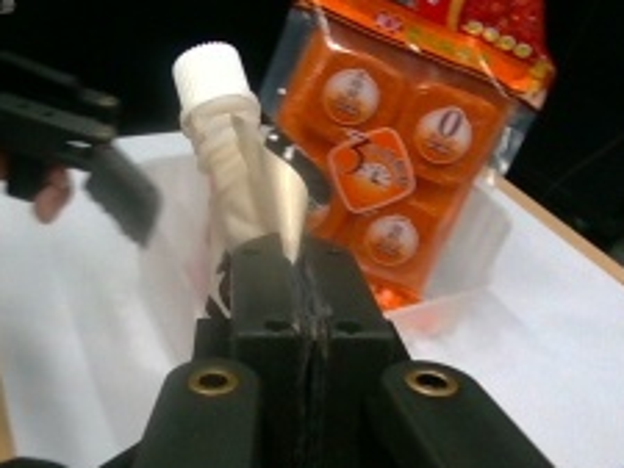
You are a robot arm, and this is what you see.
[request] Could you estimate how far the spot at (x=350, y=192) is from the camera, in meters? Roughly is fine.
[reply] 0.43 meters
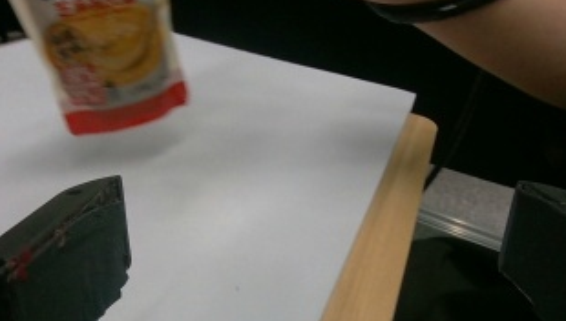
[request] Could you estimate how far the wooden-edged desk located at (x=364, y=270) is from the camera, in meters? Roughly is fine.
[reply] 0.29 meters
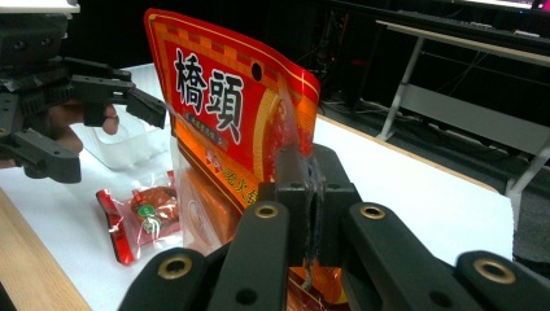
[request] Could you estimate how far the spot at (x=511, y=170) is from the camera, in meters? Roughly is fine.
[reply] 1.75 meters
